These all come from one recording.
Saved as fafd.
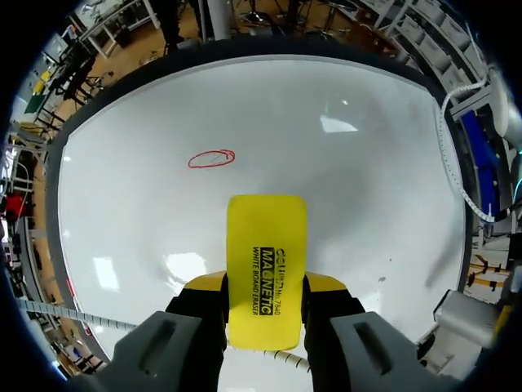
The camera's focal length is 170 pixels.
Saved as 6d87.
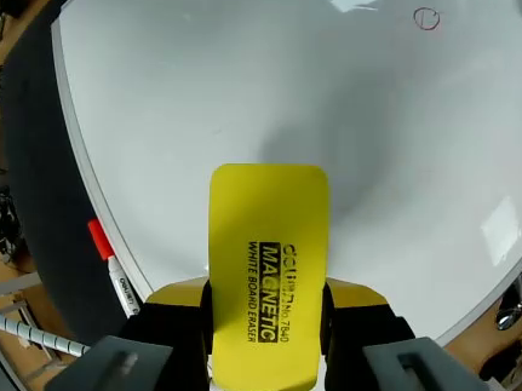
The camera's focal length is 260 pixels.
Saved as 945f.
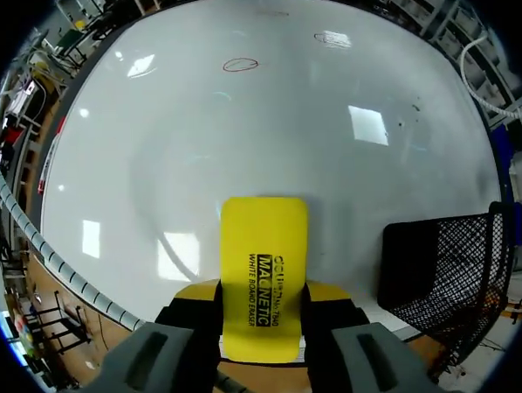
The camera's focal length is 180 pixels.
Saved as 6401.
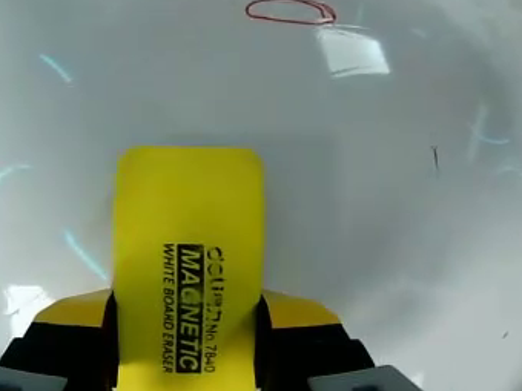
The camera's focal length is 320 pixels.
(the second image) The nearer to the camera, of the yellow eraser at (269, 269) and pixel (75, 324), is the yellow eraser at (269, 269).
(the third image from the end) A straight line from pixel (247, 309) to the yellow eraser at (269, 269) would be two centimetres long.
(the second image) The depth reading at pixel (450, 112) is sixteen centimetres.
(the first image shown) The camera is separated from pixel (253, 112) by eighteen centimetres.
